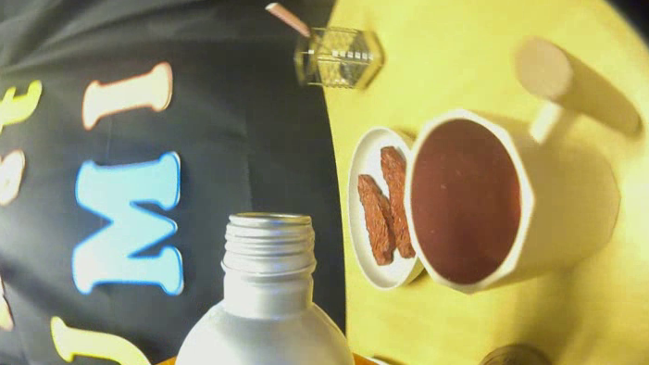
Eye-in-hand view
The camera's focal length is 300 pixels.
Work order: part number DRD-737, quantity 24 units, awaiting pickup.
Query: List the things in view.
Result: Silver bottle, white mug, white dish, reddish-brown strips, glass container, colourful letters, black cloth, yellow tabletop
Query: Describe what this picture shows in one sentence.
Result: A silver bottle neck is in front of a yellow tabletop holding a white mug of dark reddish liquid, a small white dish with two reddish-brown strips and a small glass container, beside a black cloth with colourful letters.
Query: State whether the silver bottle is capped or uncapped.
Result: Uncapped
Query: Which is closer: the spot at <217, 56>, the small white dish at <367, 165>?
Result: the small white dish at <367, 165>
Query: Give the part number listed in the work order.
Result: The part number is DRD-737.
